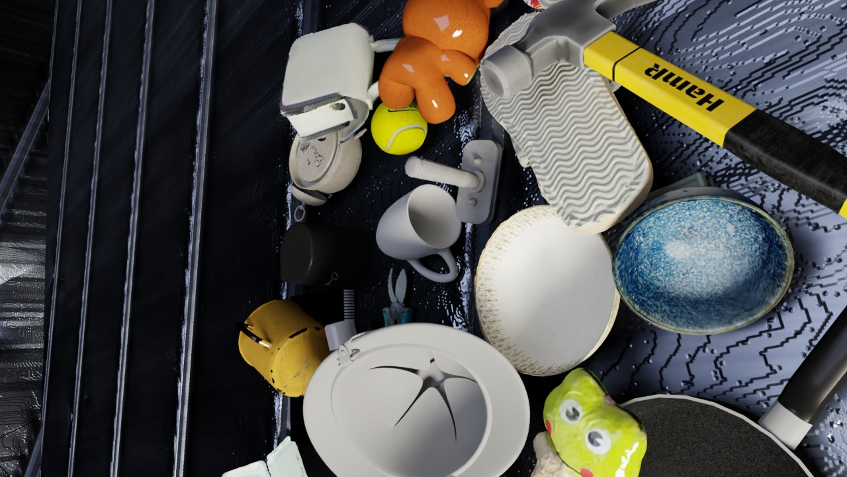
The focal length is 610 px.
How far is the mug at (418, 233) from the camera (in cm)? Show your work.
Opposite edges: (433, 184), (433, 281)
True span ~ 10.8 cm
Apparent span = 281 - 184 = 97 px
Distance = focal length * true span / apparent span = 610 * 10.8 / 97 = 67.9 cm
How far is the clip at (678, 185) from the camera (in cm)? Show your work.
Opposite edges: (639, 207), (713, 183)
True span ~ 6.3 cm
Apparent span = sqrt((713 - 639)**2 + (207 - 183)**2) = 78 px
Distance = focal length * true span / apparent span = 610 * 6.3 / 78 = 49.3 cm
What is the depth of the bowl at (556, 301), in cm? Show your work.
Opposite edges: (547, 205), (547, 376)
True span ~ 15.0 cm
Apparent span = 376 - 205 = 171 px
Distance = focal length * true span / apparent span = 610 * 15.0 / 171 = 53.5 cm
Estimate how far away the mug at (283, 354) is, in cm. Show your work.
Opposite edges: (237, 323), (306, 388)
True span ~ 12.0 cm
Apparent span = sqrt((306 - 237)**2 + (388 - 323)**2) = 95 px
Distance = focal length * true span / apparent span = 610 * 12.0 / 95 = 77.1 cm
